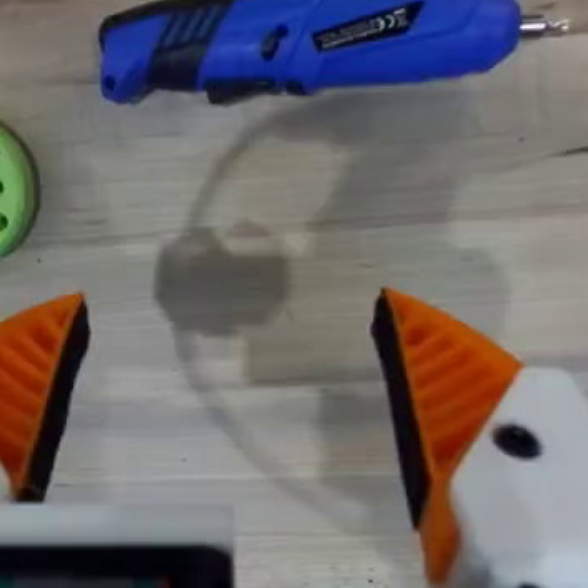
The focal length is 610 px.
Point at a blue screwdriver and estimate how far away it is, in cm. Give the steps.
Pixel: (307, 40)
Edges: (100, 59), (521, 14)
Size in the image = √((521 − 100)² + (59 − 14)²) = 423 px
Actual size ≈ 20.0 cm
Distance = focal length × actual size / size in the image = 610 × 20.0 / 423 = 28.8 cm
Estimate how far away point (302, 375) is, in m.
0.35
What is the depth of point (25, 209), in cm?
34.2
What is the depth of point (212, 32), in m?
0.29
